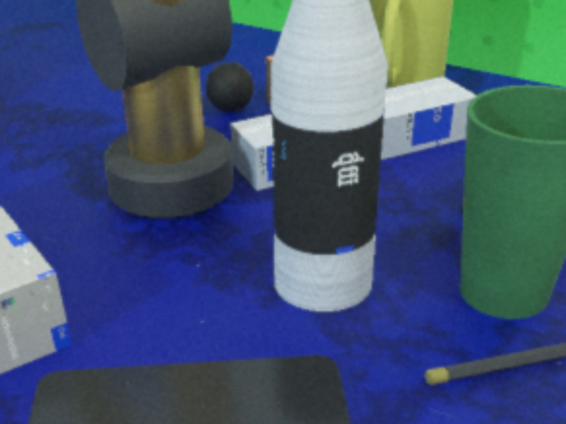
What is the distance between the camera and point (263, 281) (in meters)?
0.493

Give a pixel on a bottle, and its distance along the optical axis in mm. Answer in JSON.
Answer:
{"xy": [327, 100], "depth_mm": 399}

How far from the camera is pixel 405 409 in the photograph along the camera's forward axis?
0.395 m

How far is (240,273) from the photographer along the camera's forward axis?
500 millimetres

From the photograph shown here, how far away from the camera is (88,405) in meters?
0.386

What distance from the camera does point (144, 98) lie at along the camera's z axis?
531 millimetres

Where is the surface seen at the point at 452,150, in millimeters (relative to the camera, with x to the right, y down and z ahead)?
(133, -47, 642)

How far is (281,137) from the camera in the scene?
42.3 cm

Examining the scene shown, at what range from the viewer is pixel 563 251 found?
17.28 inches

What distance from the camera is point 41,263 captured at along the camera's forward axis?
0.420 m
